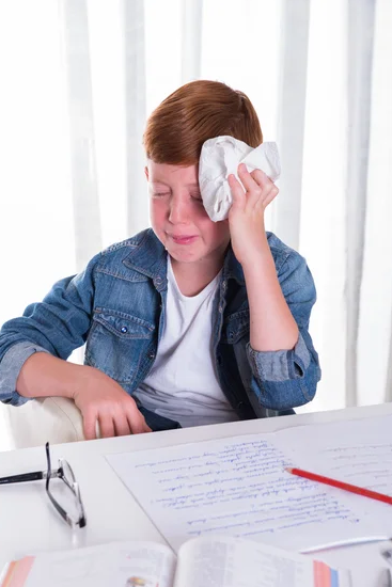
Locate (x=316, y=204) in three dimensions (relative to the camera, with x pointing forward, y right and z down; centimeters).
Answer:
(221, 36, -27)

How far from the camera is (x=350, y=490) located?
29.4 inches

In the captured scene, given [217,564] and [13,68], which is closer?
[217,564]

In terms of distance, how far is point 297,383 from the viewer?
3.70 feet

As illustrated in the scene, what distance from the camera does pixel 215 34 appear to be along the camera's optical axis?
2.01 m

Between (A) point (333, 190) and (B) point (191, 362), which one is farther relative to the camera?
(A) point (333, 190)

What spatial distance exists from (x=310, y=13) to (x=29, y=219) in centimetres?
99

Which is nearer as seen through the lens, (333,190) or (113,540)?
(113,540)

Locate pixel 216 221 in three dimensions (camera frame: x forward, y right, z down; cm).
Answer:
(115, 3, -11)

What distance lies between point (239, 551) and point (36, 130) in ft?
4.96

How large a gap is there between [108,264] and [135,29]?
0.86m

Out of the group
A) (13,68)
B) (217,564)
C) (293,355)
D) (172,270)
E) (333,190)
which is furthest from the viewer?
(333,190)

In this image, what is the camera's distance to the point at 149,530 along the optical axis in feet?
2.23

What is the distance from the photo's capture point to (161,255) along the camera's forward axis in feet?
4.34

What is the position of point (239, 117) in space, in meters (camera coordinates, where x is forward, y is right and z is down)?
(1.21, 0.07, -0.29)

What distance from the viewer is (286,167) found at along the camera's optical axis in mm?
2139

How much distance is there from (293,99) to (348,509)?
1.60 m

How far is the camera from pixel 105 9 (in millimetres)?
1887

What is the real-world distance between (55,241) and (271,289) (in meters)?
0.98

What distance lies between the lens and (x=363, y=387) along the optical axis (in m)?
2.33

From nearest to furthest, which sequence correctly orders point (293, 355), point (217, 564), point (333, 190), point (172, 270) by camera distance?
point (217, 564) < point (293, 355) < point (172, 270) < point (333, 190)

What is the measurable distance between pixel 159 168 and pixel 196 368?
0.36 metres

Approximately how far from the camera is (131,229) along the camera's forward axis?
198cm
